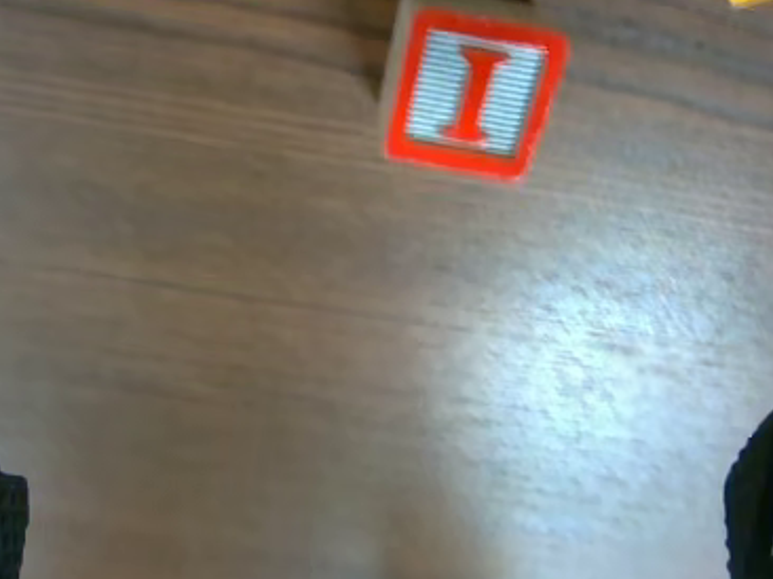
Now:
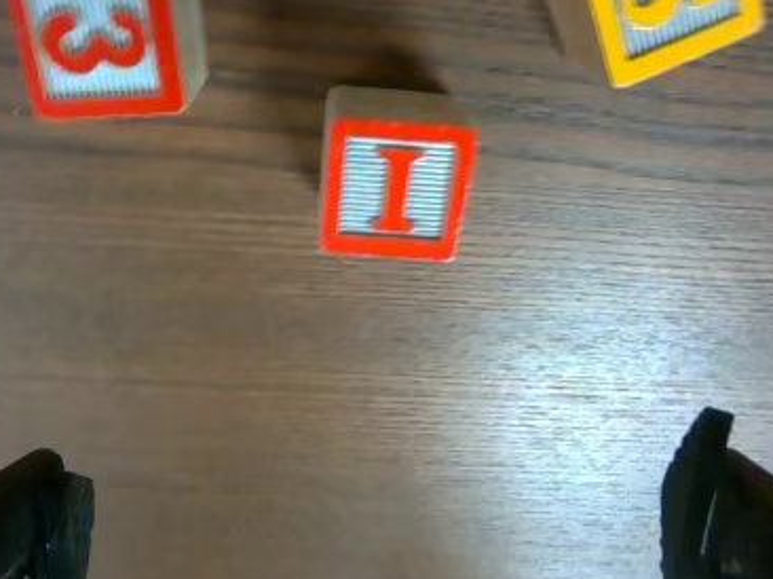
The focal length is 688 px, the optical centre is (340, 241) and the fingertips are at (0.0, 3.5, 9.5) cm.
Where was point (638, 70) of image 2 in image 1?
out of view
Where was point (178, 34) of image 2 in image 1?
out of view
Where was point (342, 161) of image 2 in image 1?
[421, 56]
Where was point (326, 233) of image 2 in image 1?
[390, 135]
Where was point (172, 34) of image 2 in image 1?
out of view
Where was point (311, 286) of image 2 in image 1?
[358, 201]
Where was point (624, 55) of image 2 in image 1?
out of view
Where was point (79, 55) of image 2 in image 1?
out of view
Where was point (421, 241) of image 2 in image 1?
[491, 155]
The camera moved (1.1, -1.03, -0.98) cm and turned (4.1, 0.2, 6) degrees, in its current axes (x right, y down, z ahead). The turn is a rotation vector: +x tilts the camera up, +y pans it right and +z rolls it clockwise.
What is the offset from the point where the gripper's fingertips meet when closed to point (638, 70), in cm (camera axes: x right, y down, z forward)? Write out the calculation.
Match in image 1: out of view, so can't triangulate
Estimated depth ≈ 13.4 cm
Right of the camera = (x - centre x) · depth / focal length = (638 - 340) · 13.4 / 688 = 5.8 cm
Down from the camera = (y - centre y) · depth / focal length = (70 - 241) · 13.4 / 688 = -3.3 cm
Offset = (right, down, depth) - fingertips = (5.8, -3.3, 13.4) - (0.0, 3.5, 9.5) = (5.8, -6.8, 3.9) cm
Between the fingers? no
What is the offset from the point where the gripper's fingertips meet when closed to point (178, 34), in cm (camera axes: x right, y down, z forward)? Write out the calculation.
Match in image 1: out of view, so can't triangulate
Estimated depth ≈ 13.1 cm
Right of the camera = (x - centre x) · depth / focal length = (178 - 340) · 13.1 / 688 = -3.1 cm
Down from the camera = (y - centre y) · depth / focal length = (34 - 241) · 13.1 / 688 = -3.9 cm
Offset = (right, down, depth) - fingertips = (-3.1, -3.9, 13.1) - (0.0, 3.5, 9.5) = (-3.1, -7.4, 3.6) cm
Between the fingers? no
